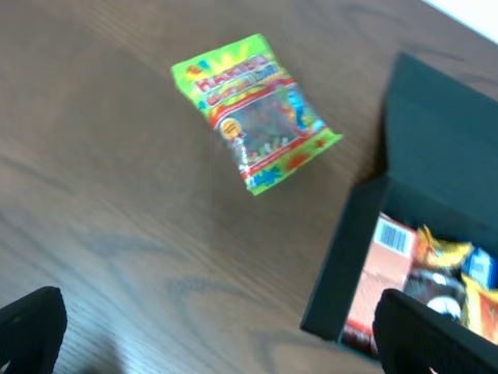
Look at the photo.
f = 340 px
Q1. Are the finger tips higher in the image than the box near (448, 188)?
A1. No

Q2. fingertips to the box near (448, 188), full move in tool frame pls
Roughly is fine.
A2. Right: 10 inches / down: 4 inches / forward: 10 inches

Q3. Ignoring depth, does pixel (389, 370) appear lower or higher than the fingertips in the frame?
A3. Lower

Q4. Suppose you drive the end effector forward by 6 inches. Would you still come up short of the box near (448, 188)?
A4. Yes

